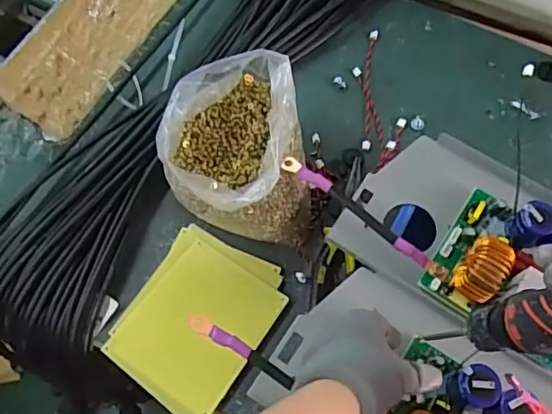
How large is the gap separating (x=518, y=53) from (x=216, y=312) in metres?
0.513

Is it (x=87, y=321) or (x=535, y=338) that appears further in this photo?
(x=87, y=321)

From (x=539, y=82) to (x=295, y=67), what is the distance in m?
0.315

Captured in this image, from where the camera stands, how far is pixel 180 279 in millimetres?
627

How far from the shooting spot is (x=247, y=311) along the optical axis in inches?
24.15

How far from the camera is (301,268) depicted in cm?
64.1

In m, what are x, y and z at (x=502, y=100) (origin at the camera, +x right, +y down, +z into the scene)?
(0.291, -0.137, 0.733)

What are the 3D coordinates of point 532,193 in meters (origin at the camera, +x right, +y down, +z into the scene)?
(0.260, -0.014, 0.579)

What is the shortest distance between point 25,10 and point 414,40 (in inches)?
30.33

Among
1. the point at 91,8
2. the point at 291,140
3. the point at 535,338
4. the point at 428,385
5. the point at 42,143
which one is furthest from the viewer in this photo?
the point at 91,8

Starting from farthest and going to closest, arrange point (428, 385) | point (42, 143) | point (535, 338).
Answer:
point (42, 143), point (428, 385), point (535, 338)

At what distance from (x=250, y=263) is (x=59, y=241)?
0.703 ft

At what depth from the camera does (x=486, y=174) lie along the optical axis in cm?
59.7

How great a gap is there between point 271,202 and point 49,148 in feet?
0.991

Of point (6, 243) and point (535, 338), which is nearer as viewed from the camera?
point (535, 338)

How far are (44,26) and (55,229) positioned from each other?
0.294m

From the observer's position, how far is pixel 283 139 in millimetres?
573

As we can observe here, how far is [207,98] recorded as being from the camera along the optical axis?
1.912 feet

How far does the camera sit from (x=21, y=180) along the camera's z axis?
2.226ft

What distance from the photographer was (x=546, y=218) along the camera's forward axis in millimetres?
528

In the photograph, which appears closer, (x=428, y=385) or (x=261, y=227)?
(x=428, y=385)

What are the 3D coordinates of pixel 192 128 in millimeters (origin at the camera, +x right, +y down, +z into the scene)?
(-89, -83, 597)

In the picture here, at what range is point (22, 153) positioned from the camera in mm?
688
